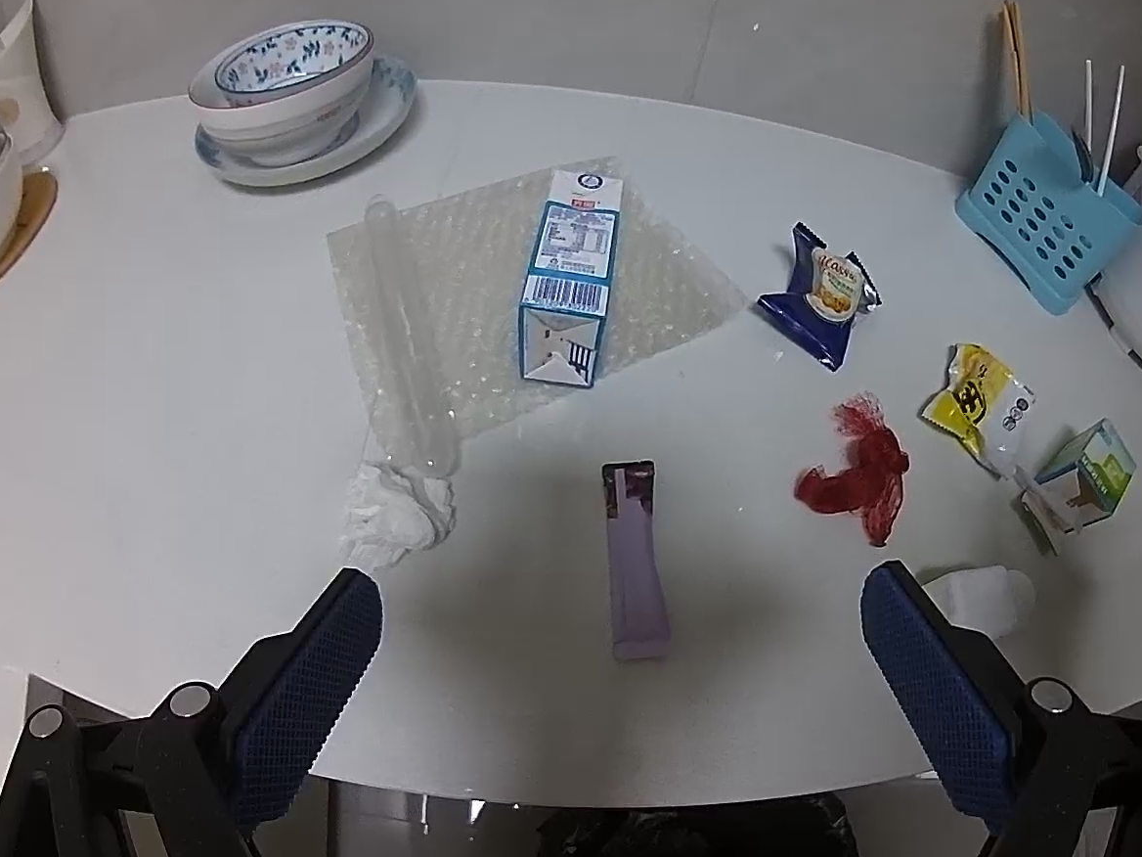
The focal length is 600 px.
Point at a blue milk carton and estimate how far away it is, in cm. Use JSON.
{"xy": [574, 279], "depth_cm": 28.8}
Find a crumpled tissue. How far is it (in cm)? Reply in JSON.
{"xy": [394, 509], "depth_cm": 28.7}
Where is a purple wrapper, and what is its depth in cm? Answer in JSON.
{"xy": [636, 563], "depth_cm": 29.2}
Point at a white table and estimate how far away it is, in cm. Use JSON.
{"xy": [135, 396], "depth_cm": 29.0}
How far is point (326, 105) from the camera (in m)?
0.351
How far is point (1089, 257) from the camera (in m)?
0.408
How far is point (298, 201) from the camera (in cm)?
38.7
